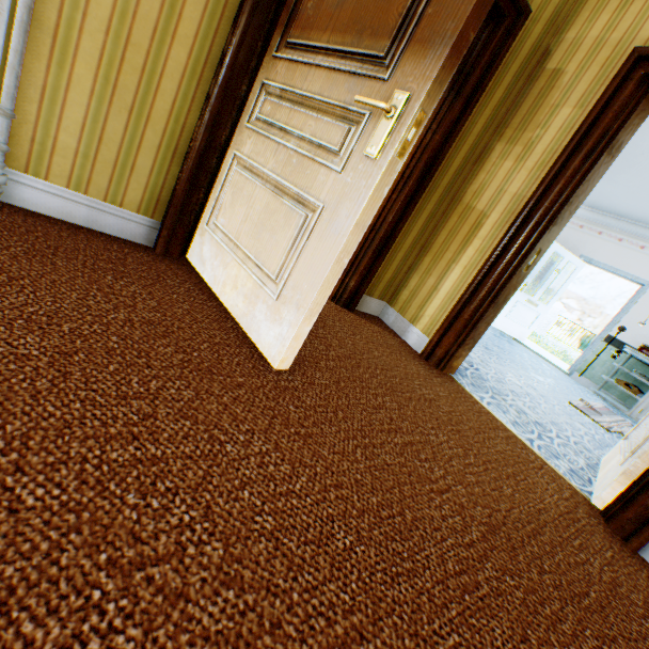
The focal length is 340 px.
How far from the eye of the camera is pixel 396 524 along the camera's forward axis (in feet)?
3.59

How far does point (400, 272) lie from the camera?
3.21m

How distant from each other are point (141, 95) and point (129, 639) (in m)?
2.06

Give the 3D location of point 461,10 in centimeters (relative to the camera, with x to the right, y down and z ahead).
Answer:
(45, -103, 110)

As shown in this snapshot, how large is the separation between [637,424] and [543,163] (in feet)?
7.04

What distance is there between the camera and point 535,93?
8.53 ft

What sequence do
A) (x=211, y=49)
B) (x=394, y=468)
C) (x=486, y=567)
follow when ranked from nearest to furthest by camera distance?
(x=486, y=567) → (x=394, y=468) → (x=211, y=49)

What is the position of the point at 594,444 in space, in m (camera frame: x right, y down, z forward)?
(2.57, 1.15, 3.23)

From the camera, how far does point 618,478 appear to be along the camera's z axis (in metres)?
1.94

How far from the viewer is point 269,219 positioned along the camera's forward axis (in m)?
1.66

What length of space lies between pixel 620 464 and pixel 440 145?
2.46 meters

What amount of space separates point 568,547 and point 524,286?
6.94 metres

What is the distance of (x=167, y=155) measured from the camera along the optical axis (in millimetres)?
1857

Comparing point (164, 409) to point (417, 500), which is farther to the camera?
point (417, 500)

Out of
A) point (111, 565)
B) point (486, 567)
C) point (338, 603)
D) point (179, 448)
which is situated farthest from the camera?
point (486, 567)

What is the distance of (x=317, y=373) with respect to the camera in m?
1.72

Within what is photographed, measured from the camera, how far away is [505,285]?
2.55m

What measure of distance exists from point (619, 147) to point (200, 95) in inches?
106

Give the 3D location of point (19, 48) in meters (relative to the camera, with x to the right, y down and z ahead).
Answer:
(-1.21, -1.10, 1.37)

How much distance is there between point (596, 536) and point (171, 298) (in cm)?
238

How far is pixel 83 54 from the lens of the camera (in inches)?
59.6

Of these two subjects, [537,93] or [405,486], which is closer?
[405,486]

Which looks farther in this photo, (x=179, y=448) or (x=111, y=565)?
(x=179, y=448)
